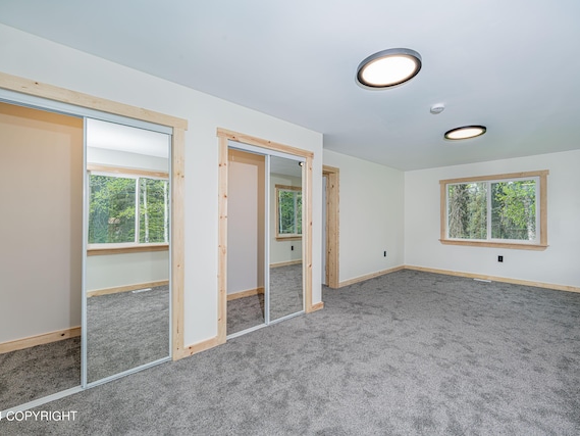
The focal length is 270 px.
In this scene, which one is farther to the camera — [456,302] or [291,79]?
[456,302]

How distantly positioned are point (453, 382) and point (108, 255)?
302 cm

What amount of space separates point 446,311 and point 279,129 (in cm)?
329

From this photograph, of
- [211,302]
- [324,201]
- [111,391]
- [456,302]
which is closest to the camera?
[111,391]

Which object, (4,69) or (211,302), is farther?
(211,302)

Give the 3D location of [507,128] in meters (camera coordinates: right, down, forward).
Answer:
(2.84, -1.17, 3.52)

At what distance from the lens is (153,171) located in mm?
2486

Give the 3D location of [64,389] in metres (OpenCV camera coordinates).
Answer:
(-1.66, 1.26, 2.01)

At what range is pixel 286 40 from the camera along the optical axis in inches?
72.3

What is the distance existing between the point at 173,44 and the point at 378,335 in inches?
128

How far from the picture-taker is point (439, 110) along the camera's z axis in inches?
116

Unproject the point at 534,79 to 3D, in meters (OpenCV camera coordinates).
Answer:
(2.08, -1.18, 2.29)

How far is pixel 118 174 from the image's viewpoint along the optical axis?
2315 millimetres

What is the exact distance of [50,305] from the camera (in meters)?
2.80

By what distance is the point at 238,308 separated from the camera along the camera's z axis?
12.2 feet

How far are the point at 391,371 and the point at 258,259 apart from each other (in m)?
2.45

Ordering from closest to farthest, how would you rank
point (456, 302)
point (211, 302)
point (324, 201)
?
point (211, 302) < point (456, 302) < point (324, 201)

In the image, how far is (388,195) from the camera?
6.22 metres

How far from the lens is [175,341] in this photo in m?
2.44

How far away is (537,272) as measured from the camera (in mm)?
4988

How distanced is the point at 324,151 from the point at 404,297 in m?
2.77

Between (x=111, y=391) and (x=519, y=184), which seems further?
(x=519, y=184)

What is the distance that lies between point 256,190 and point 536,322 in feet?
13.0
